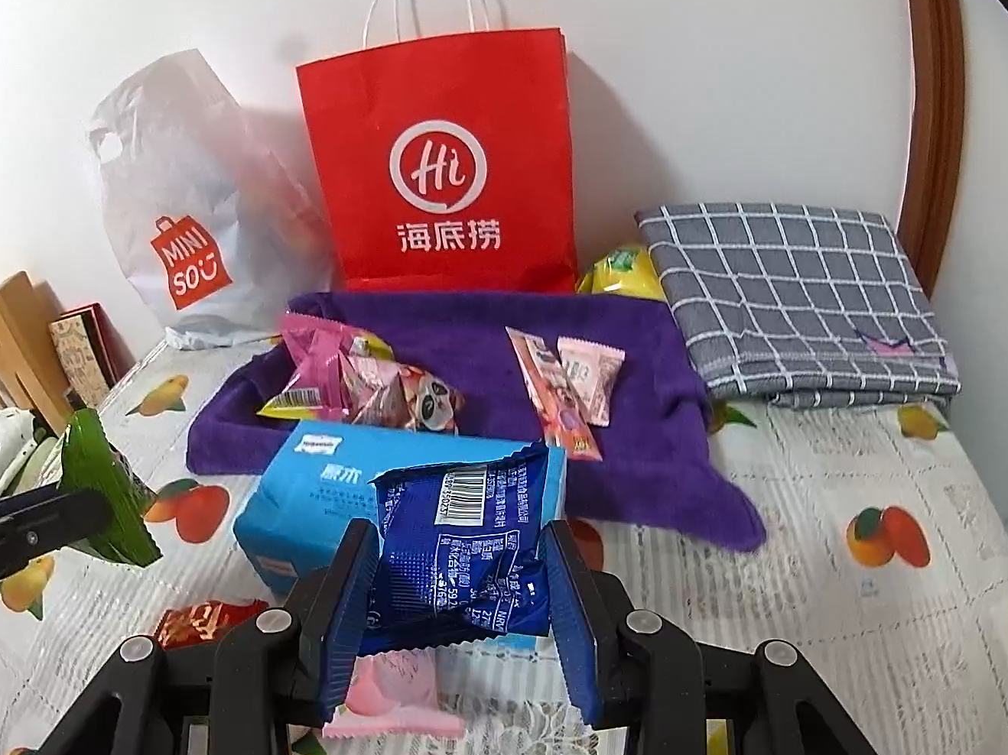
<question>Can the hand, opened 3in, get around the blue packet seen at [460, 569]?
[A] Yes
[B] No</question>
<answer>[A] Yes</answer>
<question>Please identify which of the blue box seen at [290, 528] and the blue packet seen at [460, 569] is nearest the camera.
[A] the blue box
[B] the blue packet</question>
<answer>[B] the blue packet</answer>
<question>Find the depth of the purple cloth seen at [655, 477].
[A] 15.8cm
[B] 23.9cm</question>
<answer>[B] 23.9cm</answer>
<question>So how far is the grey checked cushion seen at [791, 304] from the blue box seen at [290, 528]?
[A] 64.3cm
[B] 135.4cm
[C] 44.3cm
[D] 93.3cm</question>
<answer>[C] 44.3cm</answer>
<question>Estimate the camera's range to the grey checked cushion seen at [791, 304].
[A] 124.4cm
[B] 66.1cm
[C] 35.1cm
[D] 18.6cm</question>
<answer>[C] 35.1cm</answer>
